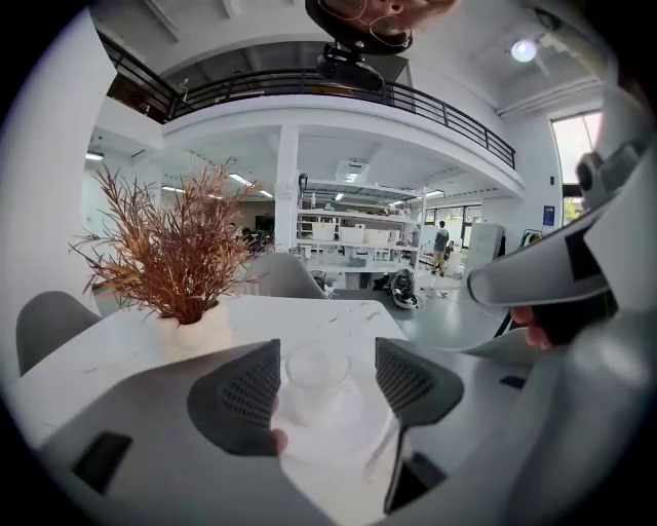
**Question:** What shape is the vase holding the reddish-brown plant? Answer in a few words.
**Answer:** Rounded, like a bowl

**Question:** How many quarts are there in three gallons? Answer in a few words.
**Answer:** 12 quarts

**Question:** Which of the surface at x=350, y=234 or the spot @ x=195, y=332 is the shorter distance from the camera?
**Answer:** The spot @ x=195, y=332, I think.

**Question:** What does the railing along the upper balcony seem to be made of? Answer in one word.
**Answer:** Metal

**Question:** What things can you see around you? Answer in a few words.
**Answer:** Dried plant, table, chairs, shelves, railing, person

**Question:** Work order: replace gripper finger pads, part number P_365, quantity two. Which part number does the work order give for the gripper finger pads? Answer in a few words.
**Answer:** P_365

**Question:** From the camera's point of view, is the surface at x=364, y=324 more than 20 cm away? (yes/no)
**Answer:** Yes

